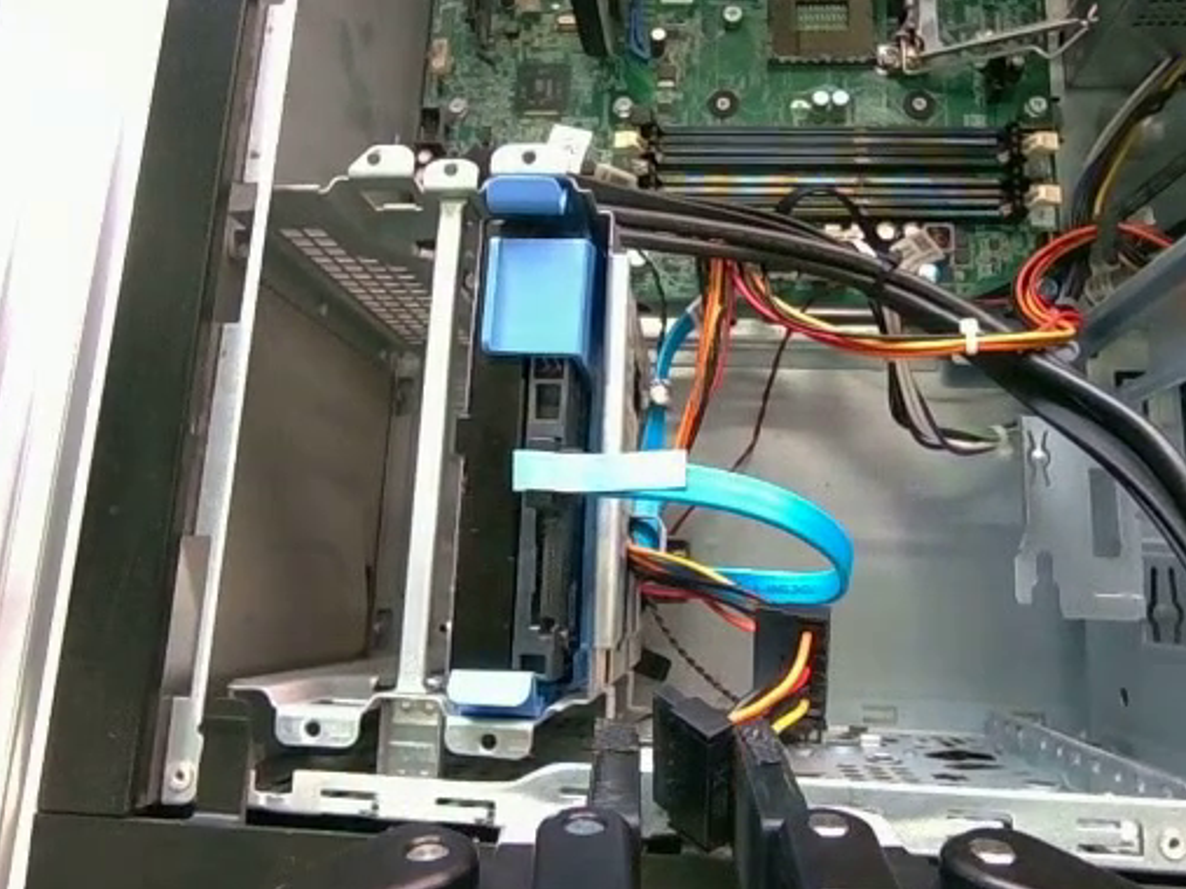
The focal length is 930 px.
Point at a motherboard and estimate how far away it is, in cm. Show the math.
Position in the image: (761, 12)
Edges: (429, 60), (1049, 60)
Size in pixels = 1049 - 429 = 620 px
Physical size ~ 24.3 cm
Distance = focal length * physical size / size in pixels = 930 * 24.3 / 620 = 36.5 cm
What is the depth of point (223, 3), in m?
0.205
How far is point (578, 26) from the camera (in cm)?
32.8
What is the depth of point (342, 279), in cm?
27.6
